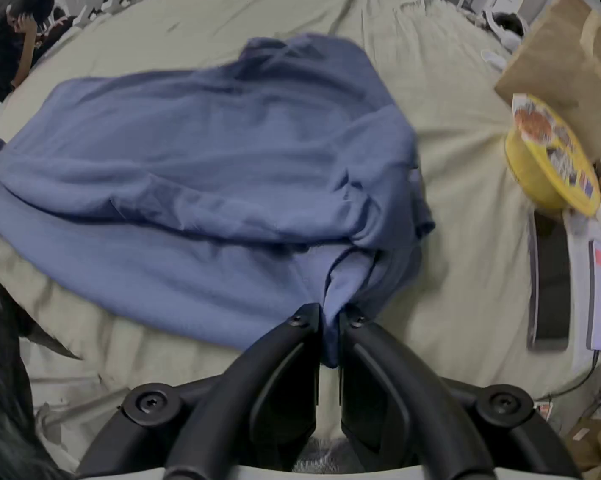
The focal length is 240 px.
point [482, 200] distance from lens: 19.6 centimetres
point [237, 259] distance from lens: 17.0 centimetres
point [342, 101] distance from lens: 21.3 centimetres
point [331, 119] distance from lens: 20.6 centimetres
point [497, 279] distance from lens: 16.9 centimetres
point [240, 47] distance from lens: 27.0 centimetres
